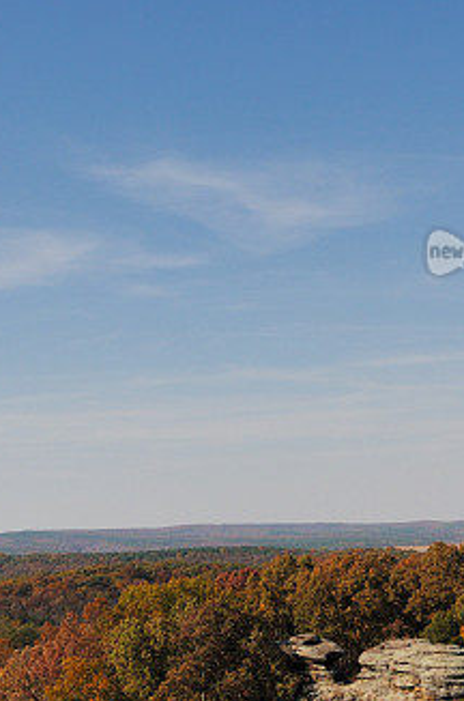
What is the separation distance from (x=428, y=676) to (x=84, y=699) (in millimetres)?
15981

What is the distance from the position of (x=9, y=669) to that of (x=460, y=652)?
24943mm

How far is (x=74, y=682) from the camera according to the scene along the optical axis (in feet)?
158

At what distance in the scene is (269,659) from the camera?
155ft

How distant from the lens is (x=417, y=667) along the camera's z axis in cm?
4398

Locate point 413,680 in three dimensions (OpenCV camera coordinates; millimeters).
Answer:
(7547, 13737, 43797)

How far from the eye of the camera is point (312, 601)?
193ft

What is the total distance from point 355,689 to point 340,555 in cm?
2527

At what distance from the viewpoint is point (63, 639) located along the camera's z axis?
58.3m

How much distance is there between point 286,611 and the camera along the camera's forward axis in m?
58.9

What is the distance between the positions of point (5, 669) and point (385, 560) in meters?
25.8

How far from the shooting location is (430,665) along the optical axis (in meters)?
43.7

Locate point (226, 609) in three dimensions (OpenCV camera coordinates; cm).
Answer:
(-32, 1209, 4839)

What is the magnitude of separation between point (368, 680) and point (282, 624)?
36.5 ft

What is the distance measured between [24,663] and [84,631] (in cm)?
523

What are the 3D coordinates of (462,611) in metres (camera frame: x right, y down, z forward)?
(11.86, 13.38, 53.70)

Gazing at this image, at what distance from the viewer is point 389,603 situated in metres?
60.1

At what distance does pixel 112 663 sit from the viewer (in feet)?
159
